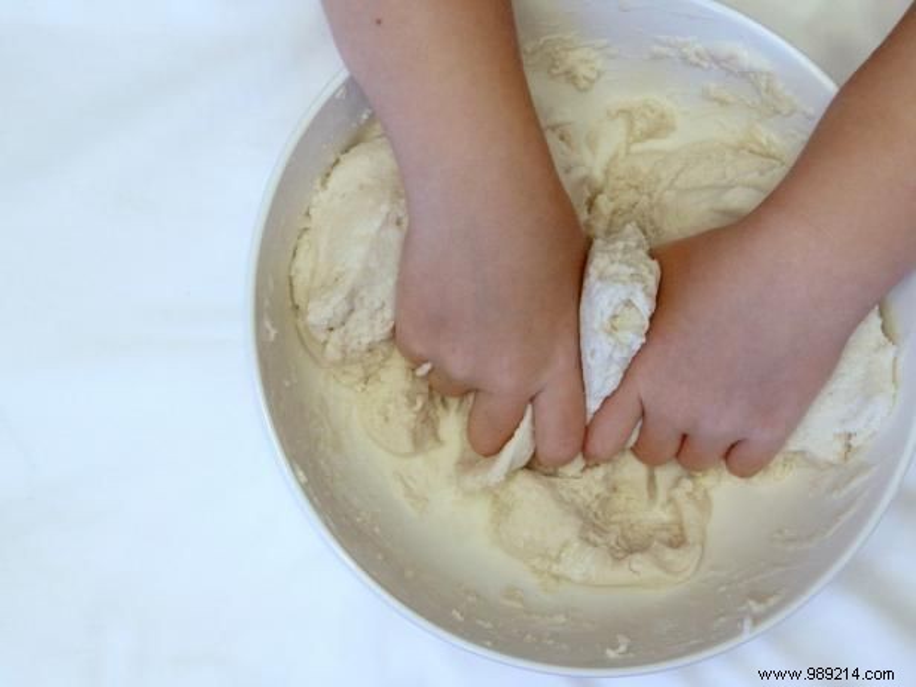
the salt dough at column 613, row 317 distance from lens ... 0.55m.
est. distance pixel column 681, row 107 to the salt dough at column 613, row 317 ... 0.10m.
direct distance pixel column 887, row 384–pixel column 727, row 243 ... 0.07m.
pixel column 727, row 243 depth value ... 0.55m.
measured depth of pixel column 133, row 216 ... 0.60m.
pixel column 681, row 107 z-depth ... 0.60m.
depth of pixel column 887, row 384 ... 0.56m.
